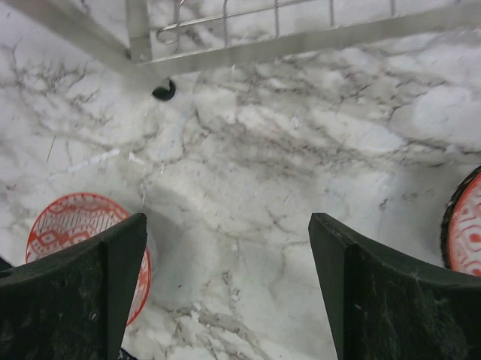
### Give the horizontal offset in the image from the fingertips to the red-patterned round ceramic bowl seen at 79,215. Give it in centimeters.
14.1 cm left, approximately.

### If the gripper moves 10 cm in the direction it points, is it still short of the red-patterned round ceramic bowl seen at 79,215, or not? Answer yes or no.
No

